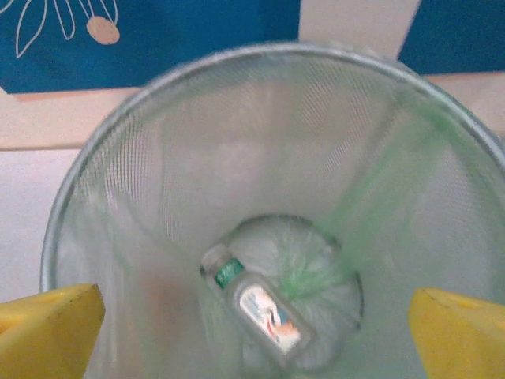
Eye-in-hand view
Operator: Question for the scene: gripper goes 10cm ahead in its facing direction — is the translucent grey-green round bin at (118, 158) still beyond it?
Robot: Yes
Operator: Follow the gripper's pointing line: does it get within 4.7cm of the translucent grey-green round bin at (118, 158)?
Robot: No
